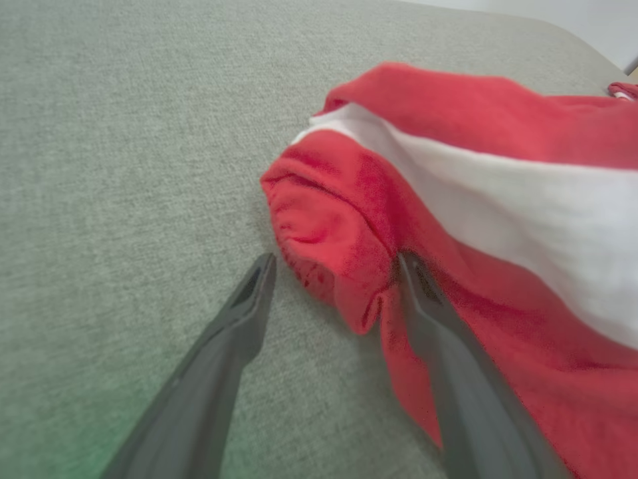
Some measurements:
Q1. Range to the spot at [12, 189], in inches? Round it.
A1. Approximately 4 in

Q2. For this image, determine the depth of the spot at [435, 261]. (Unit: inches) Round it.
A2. Approximately 4 in

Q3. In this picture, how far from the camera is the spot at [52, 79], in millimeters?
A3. Approximately 129 mm

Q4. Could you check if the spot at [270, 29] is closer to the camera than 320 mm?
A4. Yes

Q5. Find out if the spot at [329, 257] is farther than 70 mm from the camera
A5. Yes

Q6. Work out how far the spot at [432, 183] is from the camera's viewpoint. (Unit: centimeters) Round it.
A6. Approximately 8 cm

